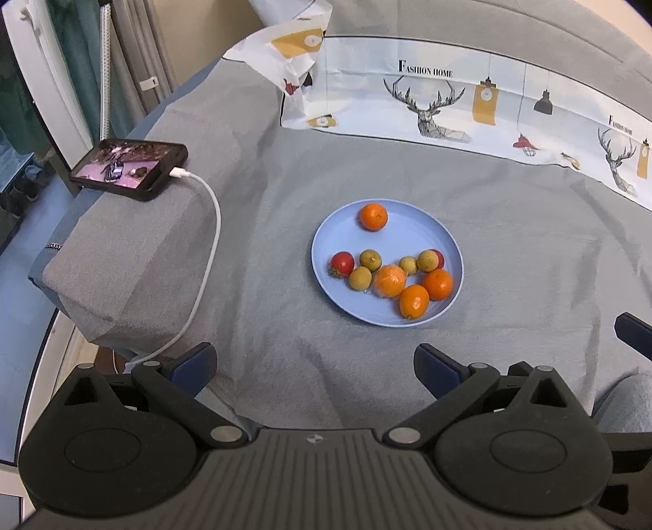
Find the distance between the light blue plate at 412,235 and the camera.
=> 40.5 centimeters
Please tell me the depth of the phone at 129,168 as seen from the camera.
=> 26.0 centimeters
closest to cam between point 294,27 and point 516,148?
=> point 294,27
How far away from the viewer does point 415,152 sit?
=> 52.6 centimeters
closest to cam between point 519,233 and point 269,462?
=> point 269,462
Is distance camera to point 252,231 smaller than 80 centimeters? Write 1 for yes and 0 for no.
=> 1
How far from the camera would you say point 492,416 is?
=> 6.1 centimeters
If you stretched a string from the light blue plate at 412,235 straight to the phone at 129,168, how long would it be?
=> 36.3 centimeters
